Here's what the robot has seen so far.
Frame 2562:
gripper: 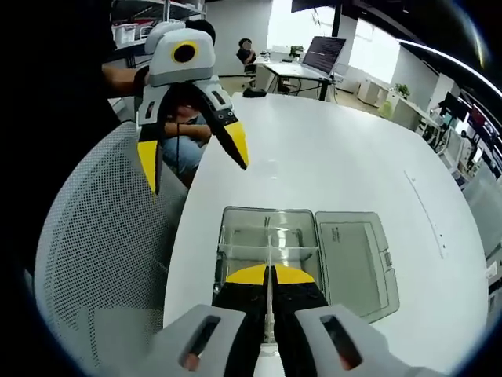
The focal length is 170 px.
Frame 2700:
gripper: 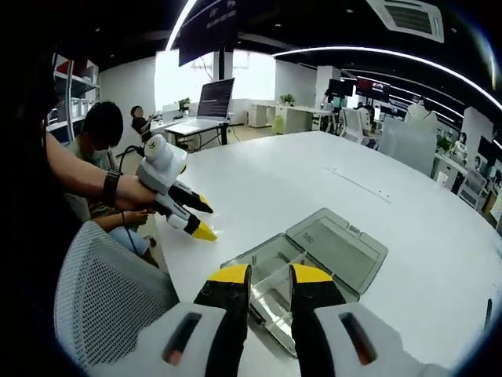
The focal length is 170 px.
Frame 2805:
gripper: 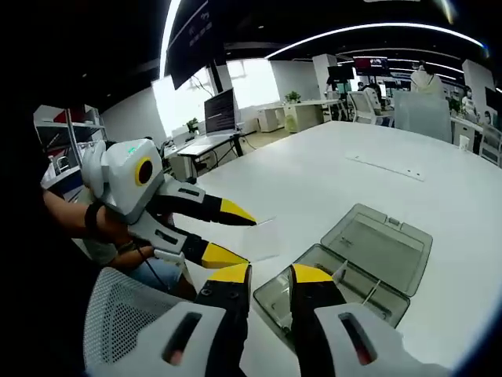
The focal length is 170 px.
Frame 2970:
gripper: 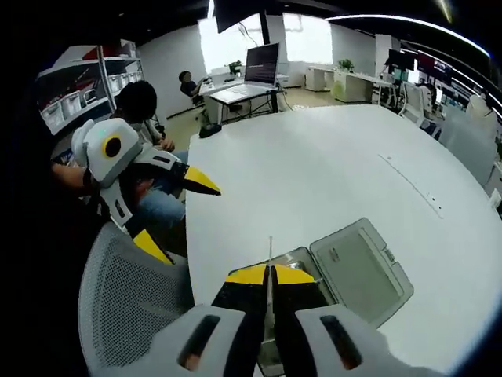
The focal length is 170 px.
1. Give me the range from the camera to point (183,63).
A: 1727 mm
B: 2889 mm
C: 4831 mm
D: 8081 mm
B
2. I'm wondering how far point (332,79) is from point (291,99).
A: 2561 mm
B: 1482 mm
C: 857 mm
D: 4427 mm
B
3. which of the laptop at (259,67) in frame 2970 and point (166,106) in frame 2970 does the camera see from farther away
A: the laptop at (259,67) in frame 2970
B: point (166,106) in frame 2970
B
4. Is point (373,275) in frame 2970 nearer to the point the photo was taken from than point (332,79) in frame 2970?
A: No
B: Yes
B
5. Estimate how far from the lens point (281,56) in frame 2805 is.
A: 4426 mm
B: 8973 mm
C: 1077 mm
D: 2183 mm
A
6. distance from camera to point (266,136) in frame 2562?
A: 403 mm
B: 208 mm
A
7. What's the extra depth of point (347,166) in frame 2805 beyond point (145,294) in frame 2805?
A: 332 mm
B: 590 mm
A
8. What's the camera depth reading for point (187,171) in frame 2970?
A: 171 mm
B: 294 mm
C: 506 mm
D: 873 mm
A
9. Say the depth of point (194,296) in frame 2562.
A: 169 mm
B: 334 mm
A
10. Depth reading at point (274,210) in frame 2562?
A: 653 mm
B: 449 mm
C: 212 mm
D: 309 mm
C
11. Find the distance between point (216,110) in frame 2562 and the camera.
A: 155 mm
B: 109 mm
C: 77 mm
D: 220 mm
A
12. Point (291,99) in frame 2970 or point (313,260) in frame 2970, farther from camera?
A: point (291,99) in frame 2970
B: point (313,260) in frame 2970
A
